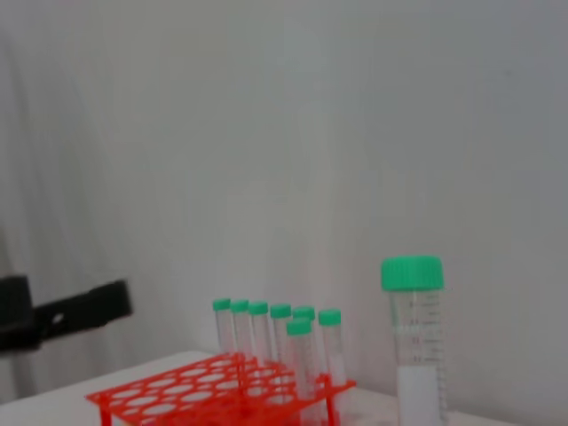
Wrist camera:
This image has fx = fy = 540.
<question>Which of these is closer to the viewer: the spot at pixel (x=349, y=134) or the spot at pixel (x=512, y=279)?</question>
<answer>The spot at pixel (x=512, y=279).</answer>
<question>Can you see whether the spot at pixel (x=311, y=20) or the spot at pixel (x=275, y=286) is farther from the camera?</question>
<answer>The spot at pixel (x=275, y=286).</answer>
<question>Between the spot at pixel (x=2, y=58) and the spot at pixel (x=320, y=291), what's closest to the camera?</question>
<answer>The spot at pixel (x=320, y=291).</answer>
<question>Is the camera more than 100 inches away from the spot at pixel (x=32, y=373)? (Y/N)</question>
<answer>N.</answer>
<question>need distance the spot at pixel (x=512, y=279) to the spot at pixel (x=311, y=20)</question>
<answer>~13.9 inches.</answer>
